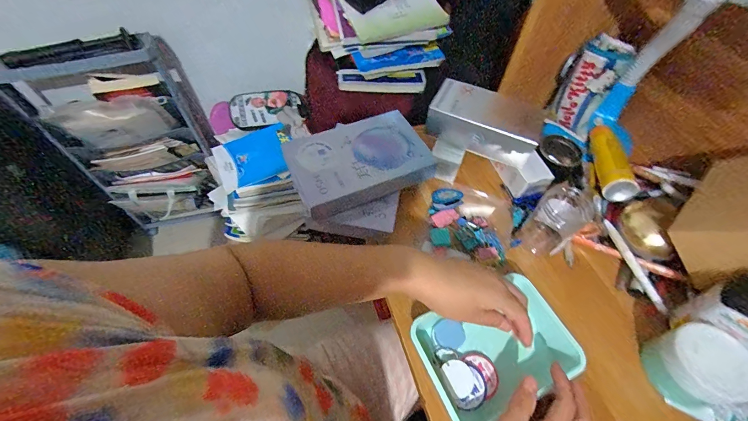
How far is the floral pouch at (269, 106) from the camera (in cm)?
102.6
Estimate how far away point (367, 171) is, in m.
0.485
